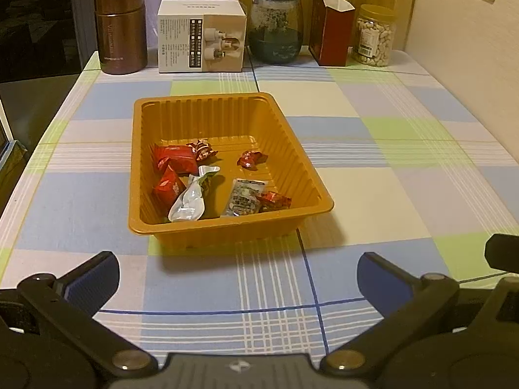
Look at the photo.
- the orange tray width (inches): 8
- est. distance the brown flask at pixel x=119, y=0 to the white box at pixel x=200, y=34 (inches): 7
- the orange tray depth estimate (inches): 23
